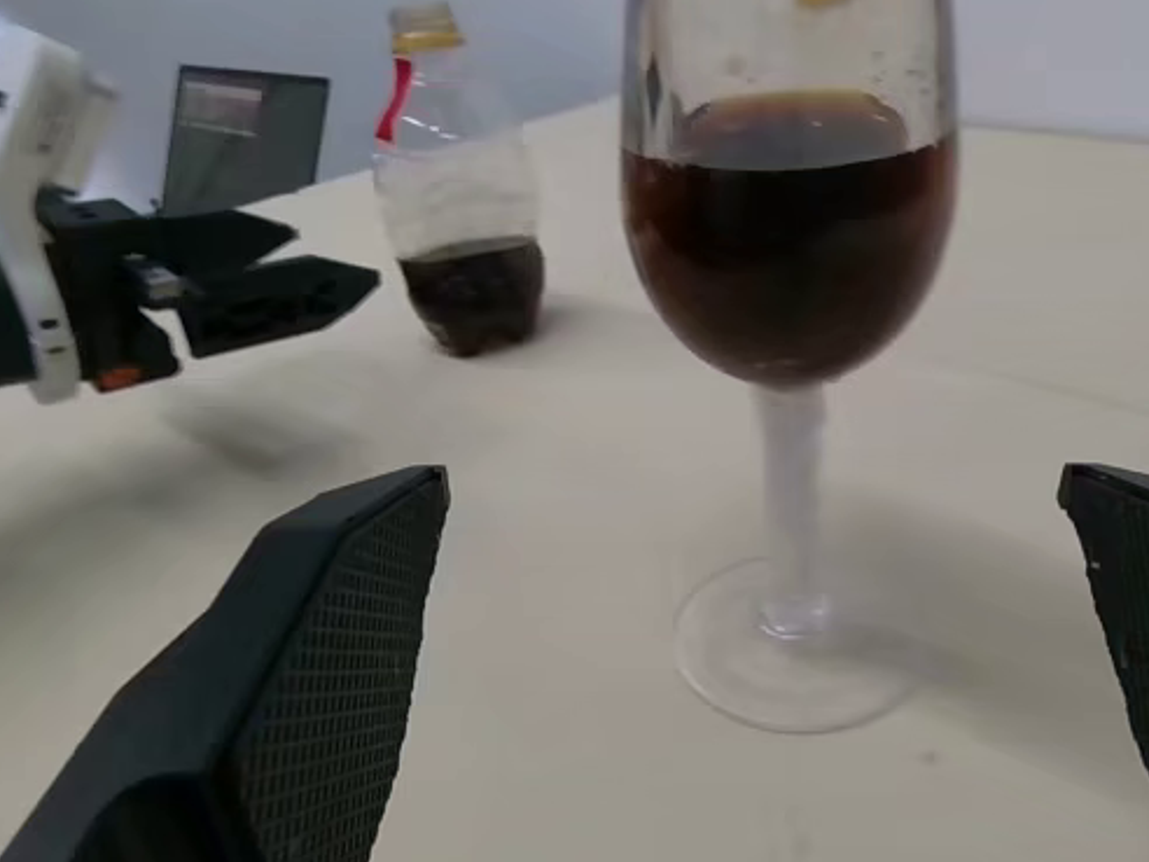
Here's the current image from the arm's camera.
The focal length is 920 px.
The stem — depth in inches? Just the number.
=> 10.2
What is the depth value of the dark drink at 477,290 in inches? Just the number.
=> 16.3
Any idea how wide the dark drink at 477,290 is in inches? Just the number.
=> 2.4
